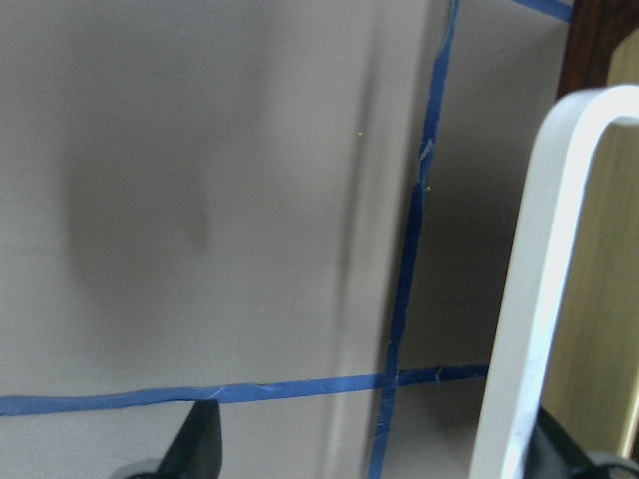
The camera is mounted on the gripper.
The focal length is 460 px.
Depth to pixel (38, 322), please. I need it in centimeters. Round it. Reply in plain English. Pixel (38, 322) is at a depth of 21 cm.
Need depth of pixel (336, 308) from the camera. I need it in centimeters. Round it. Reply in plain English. Relative to the camera, pixel (336, 308) sits at a depth of 27 cm.
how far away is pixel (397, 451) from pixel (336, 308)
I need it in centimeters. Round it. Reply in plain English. Pixel (336, 308) and pixel (397, 451) sit about 12 cm from each other.
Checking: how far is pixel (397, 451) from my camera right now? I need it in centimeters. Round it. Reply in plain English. The camera is separated from pixel (397, 451) by 31 cm.
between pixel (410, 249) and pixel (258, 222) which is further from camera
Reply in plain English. Comparing how far pixel (410, 249) and pixel (258, 222) are from the camera, the farther is pixel (410, 249).
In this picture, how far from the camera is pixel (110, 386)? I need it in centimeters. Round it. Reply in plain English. From the lens, pixel (110, 386) is about 23 cm away.
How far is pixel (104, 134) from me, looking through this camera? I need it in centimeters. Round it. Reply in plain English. The picture puts pixel (104, 134) at a depth of 20 cm.
